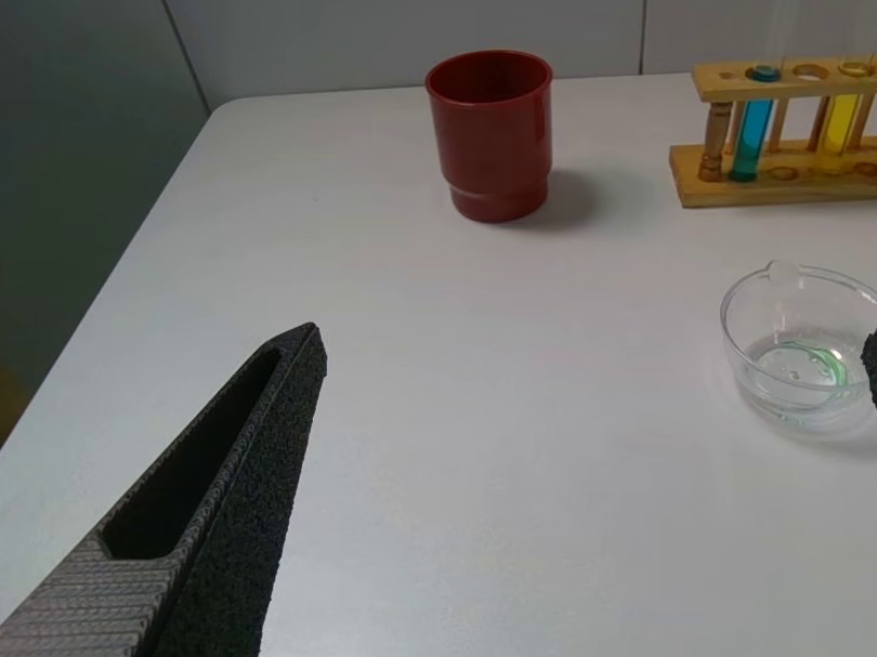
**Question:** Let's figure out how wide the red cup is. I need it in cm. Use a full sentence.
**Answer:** The estimated width of the red cup is 7.3 cm.

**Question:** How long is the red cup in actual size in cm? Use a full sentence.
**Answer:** The estimated length of the red cup is 11.5 cm.

